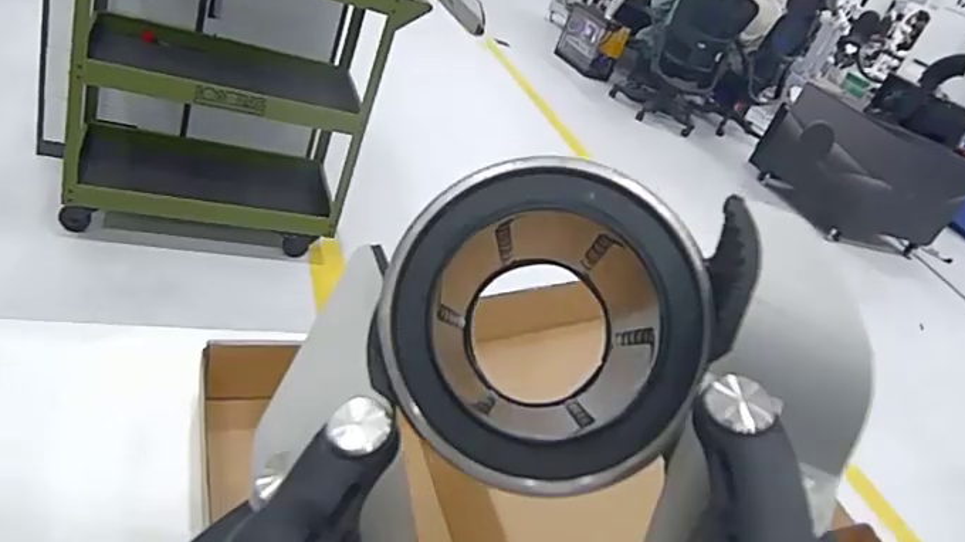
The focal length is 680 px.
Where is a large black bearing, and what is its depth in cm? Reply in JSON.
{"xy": [591, 220], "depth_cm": 10.9}
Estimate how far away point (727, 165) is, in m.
3.817
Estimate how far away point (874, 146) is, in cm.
316.7
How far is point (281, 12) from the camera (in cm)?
173.0
